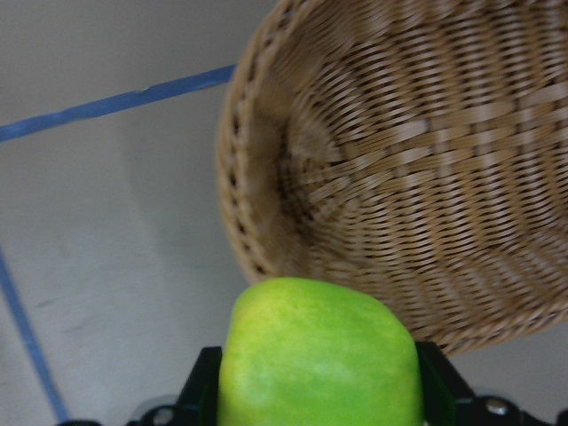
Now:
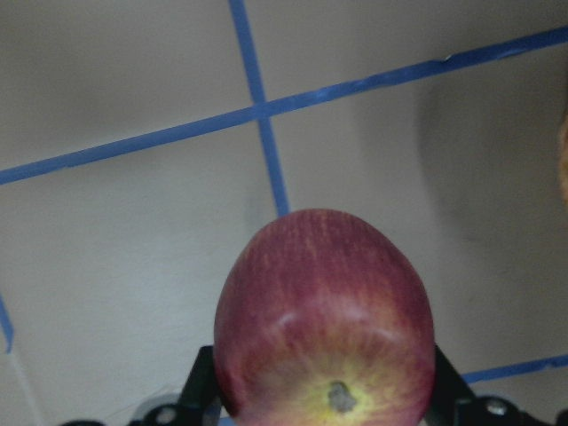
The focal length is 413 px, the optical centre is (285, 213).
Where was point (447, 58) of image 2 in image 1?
[146, 89]
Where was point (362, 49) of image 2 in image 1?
[55, 81]
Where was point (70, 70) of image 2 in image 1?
out of view
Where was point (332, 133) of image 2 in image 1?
[36, 168]
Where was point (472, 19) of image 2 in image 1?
[165, 50]
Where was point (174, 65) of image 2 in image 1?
out of view
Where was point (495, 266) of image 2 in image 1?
[230, 292]
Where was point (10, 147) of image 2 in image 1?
out of view
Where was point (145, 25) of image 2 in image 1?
out of view
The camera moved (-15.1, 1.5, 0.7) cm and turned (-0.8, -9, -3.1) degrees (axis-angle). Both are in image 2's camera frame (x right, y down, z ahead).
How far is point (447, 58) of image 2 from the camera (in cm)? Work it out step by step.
Same point in image 1: (146, 89)
Lens distortion: small
With the camera's turn undone = (146, 89) rotated by (0.8, 9, 3.1) degrees = (221, 82)
Disparity in x = 221 - 447 = -226 px
Pixels from centre = 221 - 285 = -64 px
Depth = (focal length · move right - pixels from centre · move ahead) / disparity = (413 · (-15.1) - (-64) · 0.7) / (-226) = (-6236.3 - (-44.8)) / (-226) = -6191.5 / (-226) = 27.4 cm
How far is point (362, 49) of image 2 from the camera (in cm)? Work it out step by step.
Same point in image 1: (55, 81)
Lens distortion: small
With the camera's turn undone = (55, 81) rotated by (0.8, 9, 3.1) degrees = (140, 74)
Disparity in x = 140 - 362 = -222 px
Pixels from centre = 140 - 285 = -145 px
Depth = (focal length · move right - pixels from centre · move ahead) / disparity = (413 · (-15.1) - (-145) · 0.7) / (-222) = (-6236.3 - (-101.5)) / (-222) = -6134.8 / (-222) = 27.6 cm
